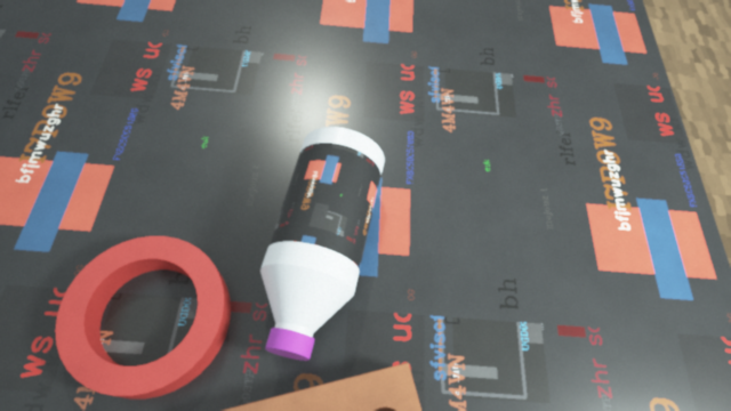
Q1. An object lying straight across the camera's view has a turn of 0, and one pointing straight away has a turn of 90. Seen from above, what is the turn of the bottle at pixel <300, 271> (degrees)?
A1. 78°

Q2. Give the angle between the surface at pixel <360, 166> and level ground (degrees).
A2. 33°

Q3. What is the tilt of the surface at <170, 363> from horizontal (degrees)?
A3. 0°

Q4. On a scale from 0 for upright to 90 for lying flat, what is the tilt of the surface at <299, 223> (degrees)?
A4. 69°

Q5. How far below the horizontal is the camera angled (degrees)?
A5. 62°

